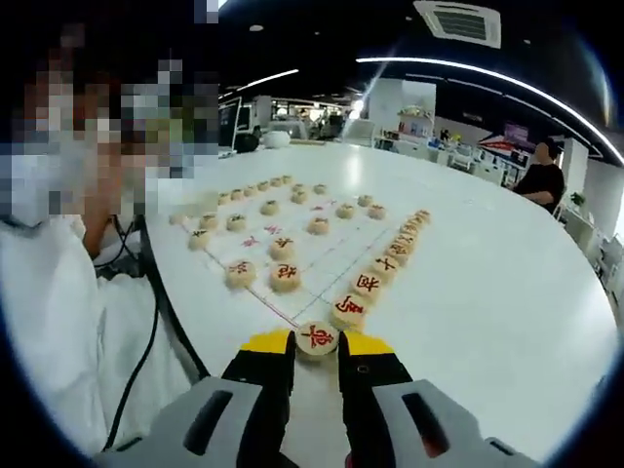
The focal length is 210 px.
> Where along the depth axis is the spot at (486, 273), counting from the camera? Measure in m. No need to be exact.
0.18
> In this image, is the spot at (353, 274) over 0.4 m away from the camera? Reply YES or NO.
NO.
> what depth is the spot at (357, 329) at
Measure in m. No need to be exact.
0.13
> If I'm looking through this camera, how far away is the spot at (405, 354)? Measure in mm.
114
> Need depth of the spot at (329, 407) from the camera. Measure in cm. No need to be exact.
9
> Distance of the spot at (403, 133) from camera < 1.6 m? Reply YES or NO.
NO.
